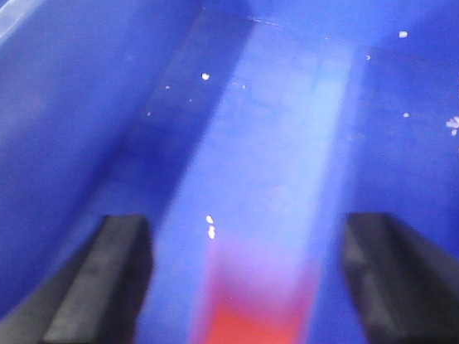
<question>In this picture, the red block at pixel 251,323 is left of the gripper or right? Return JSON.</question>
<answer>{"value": "right"}</answer>
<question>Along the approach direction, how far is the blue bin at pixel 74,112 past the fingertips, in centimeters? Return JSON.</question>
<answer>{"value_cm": 18.1}</answer>
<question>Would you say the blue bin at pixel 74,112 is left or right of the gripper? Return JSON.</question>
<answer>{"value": "left"}</answer>
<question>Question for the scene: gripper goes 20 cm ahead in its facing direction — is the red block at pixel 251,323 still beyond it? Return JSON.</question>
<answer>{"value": false}</answer>
